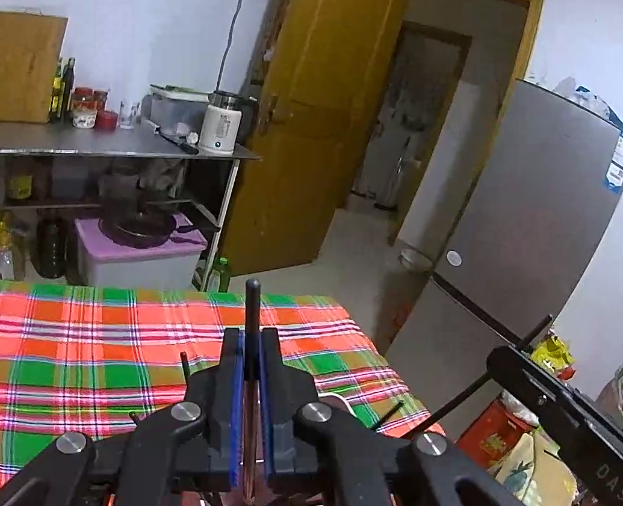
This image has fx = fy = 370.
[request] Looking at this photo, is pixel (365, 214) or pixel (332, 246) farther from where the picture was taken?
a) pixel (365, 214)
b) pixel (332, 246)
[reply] a) pixel (365, 214)
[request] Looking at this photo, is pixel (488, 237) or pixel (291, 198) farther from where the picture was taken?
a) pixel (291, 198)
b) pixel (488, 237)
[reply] a) pixel (291, 198)
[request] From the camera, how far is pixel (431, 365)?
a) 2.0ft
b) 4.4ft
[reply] b) 4.4ft
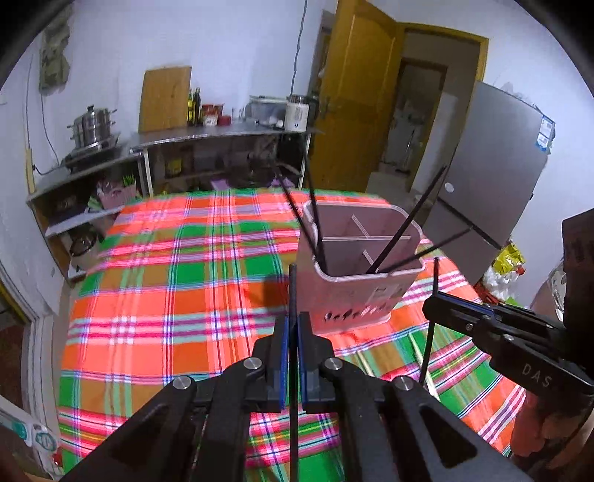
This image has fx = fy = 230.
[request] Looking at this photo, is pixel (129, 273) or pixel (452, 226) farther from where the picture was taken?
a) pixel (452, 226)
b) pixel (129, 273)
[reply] a) pixel (452, 226)
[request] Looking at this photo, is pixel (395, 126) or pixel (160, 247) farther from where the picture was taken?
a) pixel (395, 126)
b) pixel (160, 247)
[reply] a) pixel (395, 126)
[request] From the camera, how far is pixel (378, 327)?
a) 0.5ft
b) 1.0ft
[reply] b) 1.0ft
